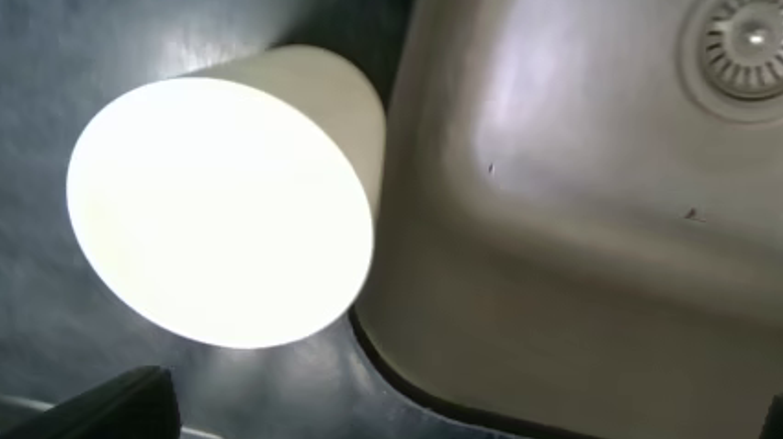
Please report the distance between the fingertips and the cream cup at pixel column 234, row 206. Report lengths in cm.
7.6 centimetres
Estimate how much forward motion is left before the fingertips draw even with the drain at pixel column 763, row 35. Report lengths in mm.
156 millimetres
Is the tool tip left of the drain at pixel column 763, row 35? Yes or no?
yes
